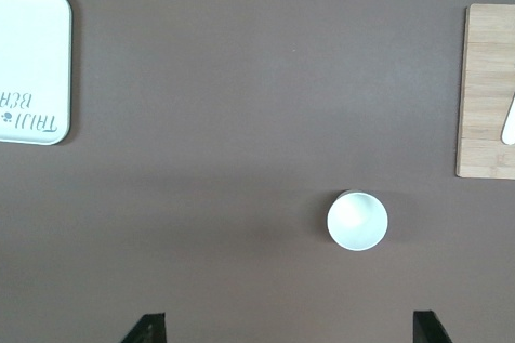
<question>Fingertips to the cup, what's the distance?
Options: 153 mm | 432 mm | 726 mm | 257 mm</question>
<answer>432 mm</answer>
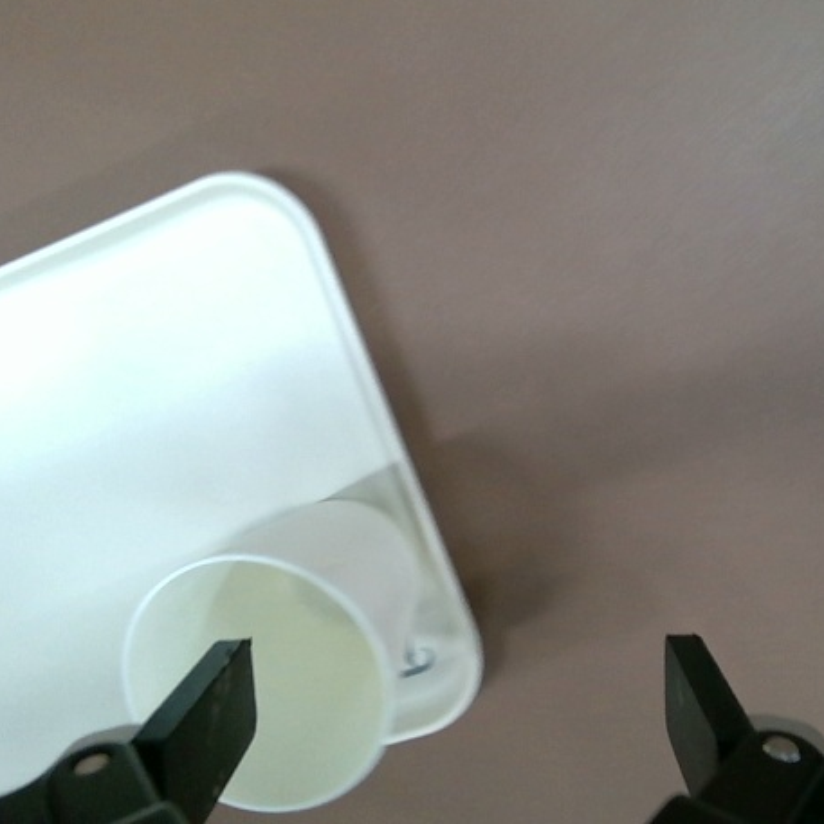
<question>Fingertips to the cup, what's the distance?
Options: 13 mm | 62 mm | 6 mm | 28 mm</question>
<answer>62 mm</answer>
